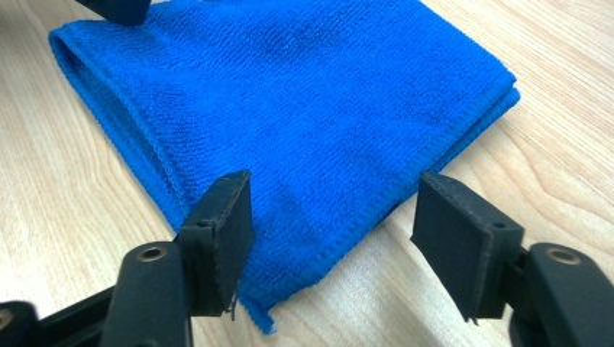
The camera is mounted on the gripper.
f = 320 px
Between point (x=425, y=268) and point (x=42, y=106), the object deeper in the scene is point (x=42, y=106).
Between point (x=520, y=320) and point (x=359, y=16), the object deeper in the scene is point (x=359, y=16).
Between point (x=548, y=122) and point (x=199, y=97), the object deeper in the scene is point (x=548, y=122).
The distance separating point (x=312, y=279) and point (x=359, y=16) is roughly 0.118 m.
The 3D distance between point (x=520, y=320) and point (x=548, y=122) comes to 0.122 m.
